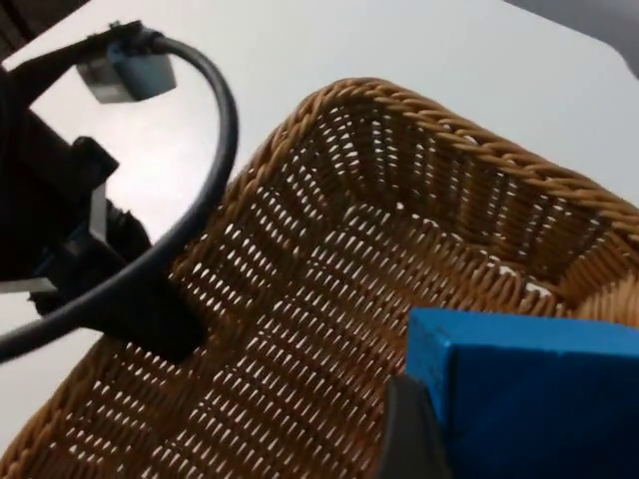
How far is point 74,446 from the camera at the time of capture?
0.30m

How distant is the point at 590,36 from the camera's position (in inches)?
23.42

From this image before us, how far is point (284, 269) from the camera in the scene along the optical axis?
38.3 centimetres

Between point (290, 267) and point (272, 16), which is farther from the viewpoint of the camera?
point (272, 16)

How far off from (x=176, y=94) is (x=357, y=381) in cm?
35.7

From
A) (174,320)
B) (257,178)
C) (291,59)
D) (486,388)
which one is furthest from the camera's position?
(291,59)

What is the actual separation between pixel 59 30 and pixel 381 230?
0.46 metres

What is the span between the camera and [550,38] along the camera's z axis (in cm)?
56.2

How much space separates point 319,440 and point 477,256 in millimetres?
151

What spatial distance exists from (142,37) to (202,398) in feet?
0.64

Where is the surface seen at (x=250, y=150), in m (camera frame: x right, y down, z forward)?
(-0.060, -0.094, 0.534)

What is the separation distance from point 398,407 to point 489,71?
0.51 metres

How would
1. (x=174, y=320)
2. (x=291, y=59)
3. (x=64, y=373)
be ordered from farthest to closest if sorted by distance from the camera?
1. (x=291, y=59)
2. (x=64, y=373)
3. (x=174, y=320)

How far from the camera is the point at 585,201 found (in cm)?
30.7

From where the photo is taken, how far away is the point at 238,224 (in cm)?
34.1

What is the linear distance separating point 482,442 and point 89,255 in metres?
0.18

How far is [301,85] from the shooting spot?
0.57 meters

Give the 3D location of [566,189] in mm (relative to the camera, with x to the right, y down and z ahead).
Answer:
(126, -35, 312)

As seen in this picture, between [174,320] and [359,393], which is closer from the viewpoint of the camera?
[174,320]

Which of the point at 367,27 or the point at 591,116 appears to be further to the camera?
the point at 367,27

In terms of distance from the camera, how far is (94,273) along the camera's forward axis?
240mm

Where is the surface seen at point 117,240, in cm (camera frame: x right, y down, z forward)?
(-8.2, -0.6, 25.0)

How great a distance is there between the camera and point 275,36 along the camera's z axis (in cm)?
61.0
